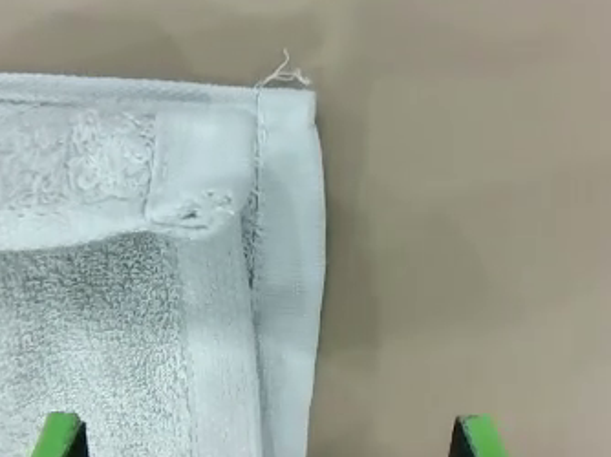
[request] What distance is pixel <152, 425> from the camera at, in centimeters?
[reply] 18.0cm.
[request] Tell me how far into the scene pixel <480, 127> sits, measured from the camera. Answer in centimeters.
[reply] 15.8cm.
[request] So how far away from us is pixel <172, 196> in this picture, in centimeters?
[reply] 16.2cm.
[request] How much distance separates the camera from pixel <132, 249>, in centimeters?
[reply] 16.6cm.
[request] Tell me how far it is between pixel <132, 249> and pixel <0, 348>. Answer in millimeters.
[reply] 52mm.
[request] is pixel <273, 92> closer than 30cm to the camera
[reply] Yes.
